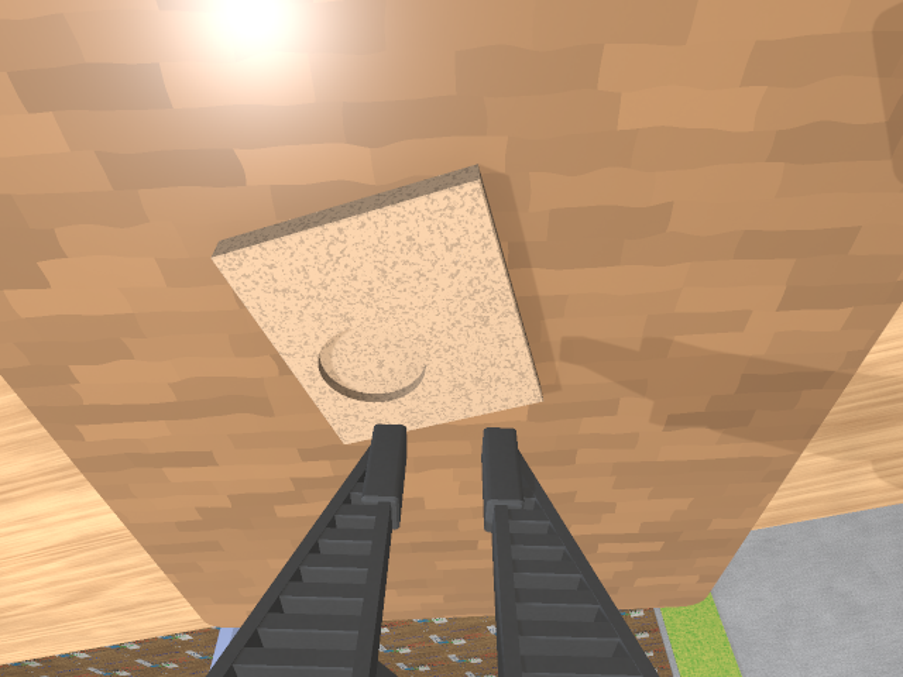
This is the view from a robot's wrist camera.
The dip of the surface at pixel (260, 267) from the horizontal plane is 0 deg.
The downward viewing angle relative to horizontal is 47 deg.
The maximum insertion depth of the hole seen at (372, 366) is 0.004 m.
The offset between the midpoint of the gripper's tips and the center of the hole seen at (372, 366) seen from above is 0.031 m.
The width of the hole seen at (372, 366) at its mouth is 0.033 m.
